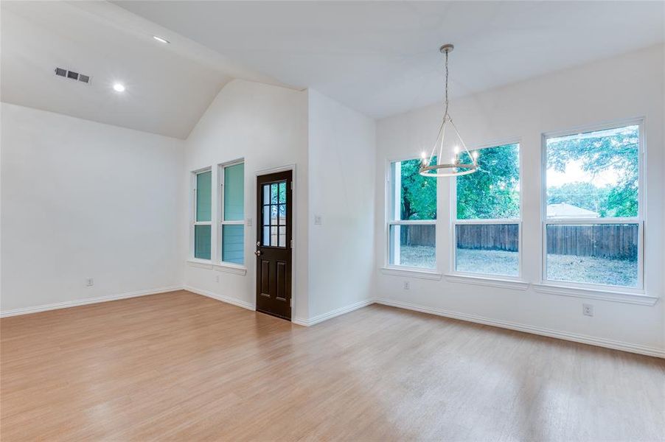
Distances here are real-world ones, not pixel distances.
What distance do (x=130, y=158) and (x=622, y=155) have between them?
7.39 metres

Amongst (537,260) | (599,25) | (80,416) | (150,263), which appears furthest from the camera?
(150,263)

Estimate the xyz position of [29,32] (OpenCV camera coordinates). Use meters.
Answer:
(-3.75, -2.34, 3.76)

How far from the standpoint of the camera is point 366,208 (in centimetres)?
504

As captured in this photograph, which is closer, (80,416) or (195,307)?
(80,416)

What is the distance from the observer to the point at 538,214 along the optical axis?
3.70m

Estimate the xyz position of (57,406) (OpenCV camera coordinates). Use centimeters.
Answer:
(-202, 136, 223)

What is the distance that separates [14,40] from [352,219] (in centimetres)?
496

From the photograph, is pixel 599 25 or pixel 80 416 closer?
pixel 80 416

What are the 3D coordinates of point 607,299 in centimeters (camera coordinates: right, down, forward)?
(297, 85, 327)

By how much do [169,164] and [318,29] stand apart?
4.72m

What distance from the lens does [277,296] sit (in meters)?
4.36

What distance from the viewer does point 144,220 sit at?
231 inches

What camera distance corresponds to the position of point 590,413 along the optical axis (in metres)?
2.14

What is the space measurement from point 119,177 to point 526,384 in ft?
21.9

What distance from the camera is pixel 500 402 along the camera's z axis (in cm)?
226

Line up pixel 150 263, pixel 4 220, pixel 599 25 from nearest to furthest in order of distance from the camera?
1. pixel 599 25
2. pixel 4 220
3. pixel 150 263

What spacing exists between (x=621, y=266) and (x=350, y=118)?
380 cm

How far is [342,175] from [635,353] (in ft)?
12.7

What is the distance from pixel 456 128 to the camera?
4.34m

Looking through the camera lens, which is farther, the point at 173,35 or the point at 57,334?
the point at 57,334

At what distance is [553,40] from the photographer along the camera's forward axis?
9.82 ft

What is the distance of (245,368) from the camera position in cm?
281
